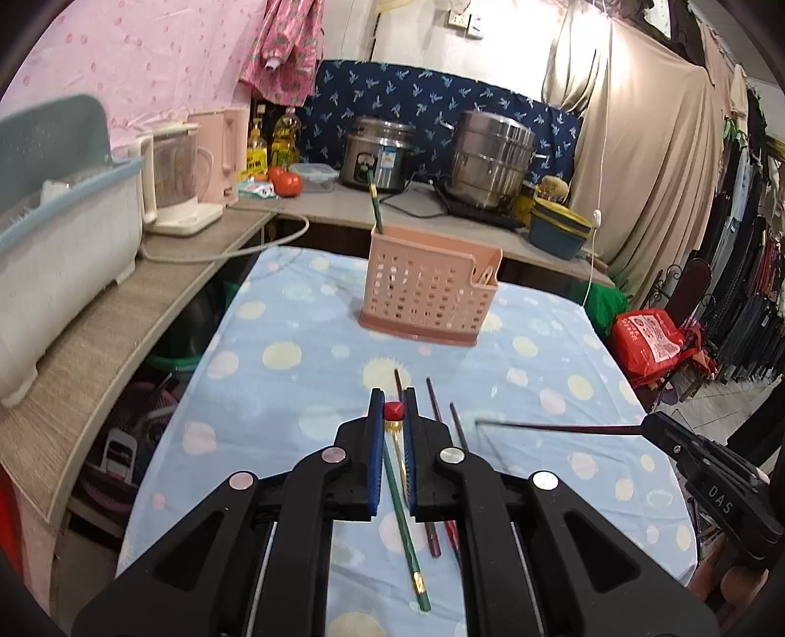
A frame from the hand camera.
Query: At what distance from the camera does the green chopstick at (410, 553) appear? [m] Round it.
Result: It's 0.21 m away.
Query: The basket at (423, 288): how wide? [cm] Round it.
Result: Around 18 cm, I'd say.
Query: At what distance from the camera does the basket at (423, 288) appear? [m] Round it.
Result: I'd estimate 0.41 m.
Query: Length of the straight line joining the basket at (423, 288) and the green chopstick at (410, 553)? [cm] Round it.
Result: The distance is about 32 cm.
